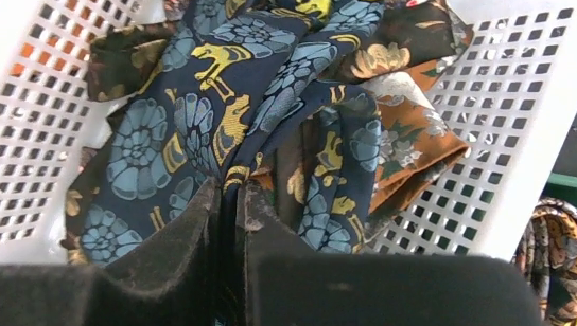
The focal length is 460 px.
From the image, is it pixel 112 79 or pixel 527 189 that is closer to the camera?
pixel 527 189

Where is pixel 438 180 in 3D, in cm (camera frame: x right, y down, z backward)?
(8.8, 1.0, -28.0)

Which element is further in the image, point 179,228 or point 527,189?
point 527,189

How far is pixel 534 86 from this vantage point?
25.1 centimetres

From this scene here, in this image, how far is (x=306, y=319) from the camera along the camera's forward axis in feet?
0.10

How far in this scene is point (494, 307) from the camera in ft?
0.11

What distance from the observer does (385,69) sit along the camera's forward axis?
0.938 feet

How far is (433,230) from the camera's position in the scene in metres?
0.27

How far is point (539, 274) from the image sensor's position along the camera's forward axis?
0.28m

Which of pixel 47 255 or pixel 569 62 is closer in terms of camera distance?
pixel 569 62

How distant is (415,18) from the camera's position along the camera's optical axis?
0.926 feet

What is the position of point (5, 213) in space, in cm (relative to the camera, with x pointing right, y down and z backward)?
(-15.8, 2.8, -24.7)

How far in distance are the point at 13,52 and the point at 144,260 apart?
0.17 m

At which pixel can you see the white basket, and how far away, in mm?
(48, 35), 215 mm

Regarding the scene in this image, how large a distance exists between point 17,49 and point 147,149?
0.294ft

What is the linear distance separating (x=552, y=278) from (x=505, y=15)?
0.16 meters

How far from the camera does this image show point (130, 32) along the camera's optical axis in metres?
0.27

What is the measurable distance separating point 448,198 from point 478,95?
0.217 ft
